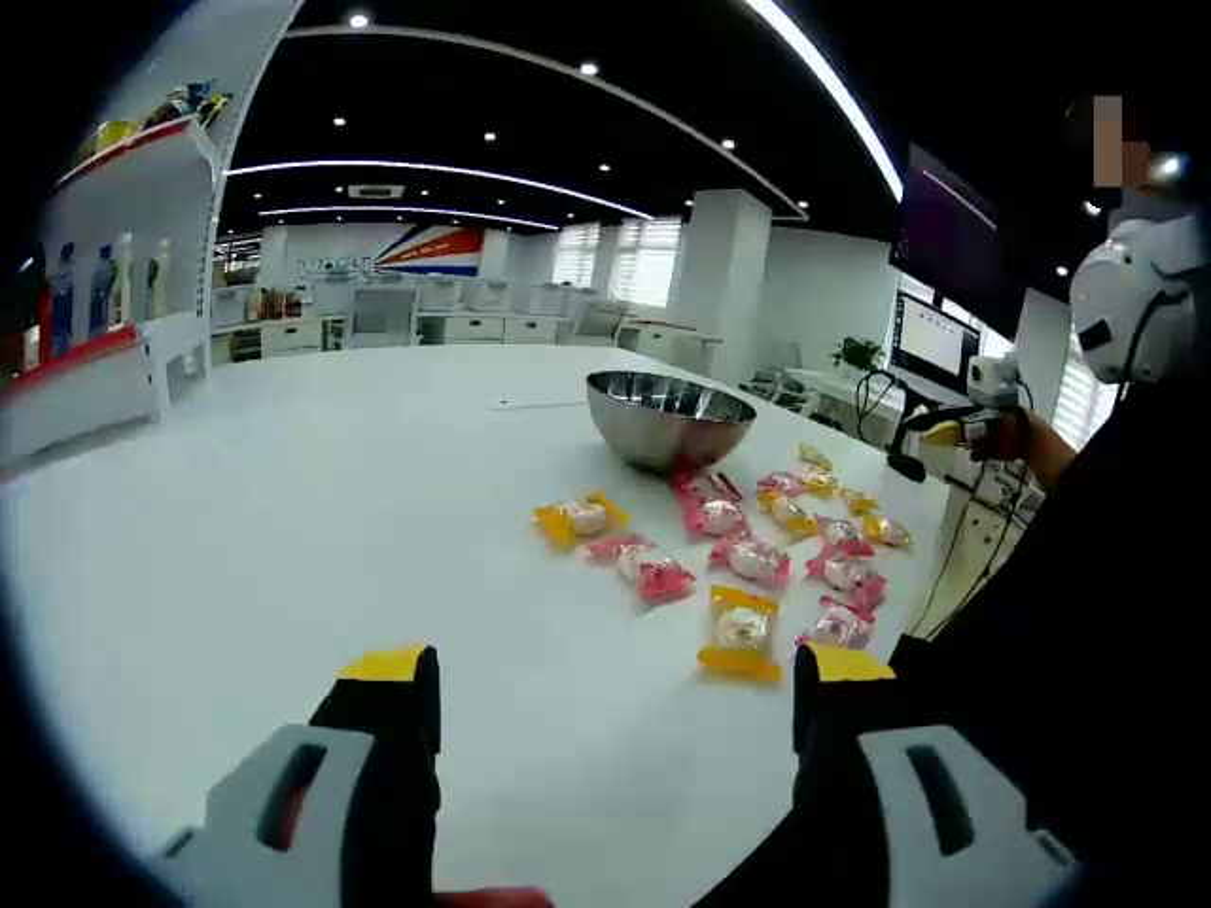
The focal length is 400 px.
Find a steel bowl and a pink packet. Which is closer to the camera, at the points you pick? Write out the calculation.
Steel bowl: at (666, 424), depth ≈ 37.1 cm
Pink packet: at (653, 572), depth ≈ 26.3 cm
Compare the depths: 26.3 < 37.1
Closer: pink packet
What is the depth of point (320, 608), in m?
0.184
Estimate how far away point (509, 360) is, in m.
0.939
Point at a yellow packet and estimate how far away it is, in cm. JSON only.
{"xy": [570, 521], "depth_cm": 30.9}
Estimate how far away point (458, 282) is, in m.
2.126
